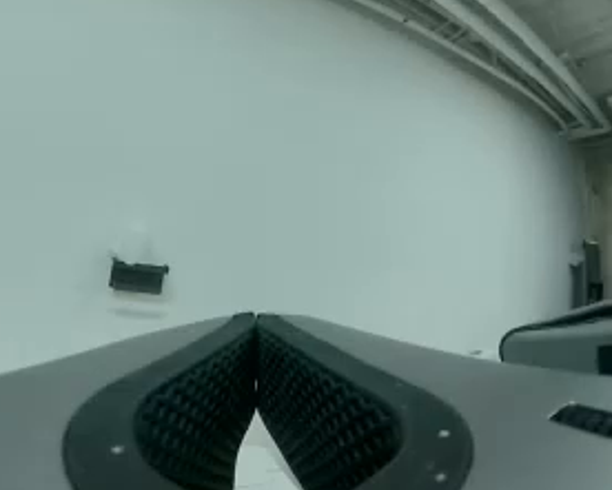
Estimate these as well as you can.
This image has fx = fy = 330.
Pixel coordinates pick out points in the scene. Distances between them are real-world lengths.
Q1. Checking: how far is the spot at pixel (251, 120) from the spot at pixel (537, 5)?
A1. 2.27 metres

Q2. Pick the farther one: the spot at pixel (58, 27) or the spot at pixel (546, 21).
A2. The spot at pixel (546, 21)

Q3. Measure the straight-line distance from the spot at pixel (45, 54) to the spot at pixel (546, 21).
A3. 3.12 metres

Q4. Guess how far the spot at pixel (251, 120) is from the lens.
A4. 1.23 metres

Q5. Is the spot at pixel (304, 251) out past 2.2 metres from the camera?
A5. No

Q6. How far off is the spot at pixel (85, 333) from whoever took this picture?
A6. 0.93 metres

Q7. how much deeper in the frame is the spot at pixel (537, 5) than the spot at pixel (45, 54)
A7. 0.99 metres

